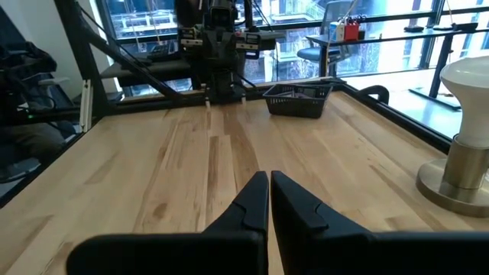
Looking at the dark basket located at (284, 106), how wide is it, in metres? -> I'd say 0.142 m.
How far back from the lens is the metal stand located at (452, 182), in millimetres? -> 324 mm or so.
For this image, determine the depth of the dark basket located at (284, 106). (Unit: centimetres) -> Looks like 61.4 cm.
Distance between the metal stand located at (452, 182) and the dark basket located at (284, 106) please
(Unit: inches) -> It comes to 14.5 in.
